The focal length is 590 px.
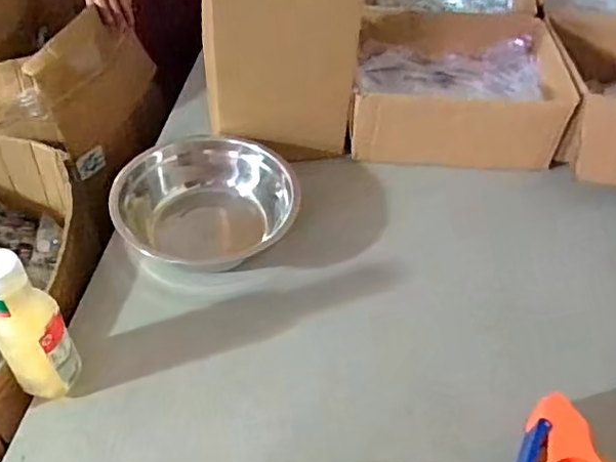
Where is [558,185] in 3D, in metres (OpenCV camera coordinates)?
(0.349, -0.061, 0.878)

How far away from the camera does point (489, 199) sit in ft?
2.941

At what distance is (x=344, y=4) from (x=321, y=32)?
1.82 inches

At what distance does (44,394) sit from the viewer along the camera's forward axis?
63.1cm

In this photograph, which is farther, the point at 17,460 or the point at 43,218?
the point at 43,218

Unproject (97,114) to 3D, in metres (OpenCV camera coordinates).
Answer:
(-0.359, -0.198, 0.988)

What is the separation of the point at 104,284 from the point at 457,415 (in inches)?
18.25

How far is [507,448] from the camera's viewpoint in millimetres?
650

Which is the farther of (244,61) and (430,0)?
(430,0)

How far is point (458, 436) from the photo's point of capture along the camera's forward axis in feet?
2.163

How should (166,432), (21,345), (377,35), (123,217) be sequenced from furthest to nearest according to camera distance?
(377,35) → (123,217) → (166,432) → (21,345)

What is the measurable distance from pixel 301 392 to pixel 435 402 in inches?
5.90

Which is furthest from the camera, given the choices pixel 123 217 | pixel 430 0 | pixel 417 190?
pixel 430 0

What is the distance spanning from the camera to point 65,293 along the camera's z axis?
0.738 m

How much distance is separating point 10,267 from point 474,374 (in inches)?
20.00

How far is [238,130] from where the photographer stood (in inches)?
35.17

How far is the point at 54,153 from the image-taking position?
2.831 ft

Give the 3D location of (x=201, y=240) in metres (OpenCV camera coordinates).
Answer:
(-0.188, 0.017, 1.022)

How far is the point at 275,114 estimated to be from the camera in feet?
2.933

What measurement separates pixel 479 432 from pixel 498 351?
9.6 centimetres

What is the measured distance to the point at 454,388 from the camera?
26.83 inches

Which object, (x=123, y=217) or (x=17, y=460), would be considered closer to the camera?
(x=17, y=460)

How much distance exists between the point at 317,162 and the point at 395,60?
28.2cm
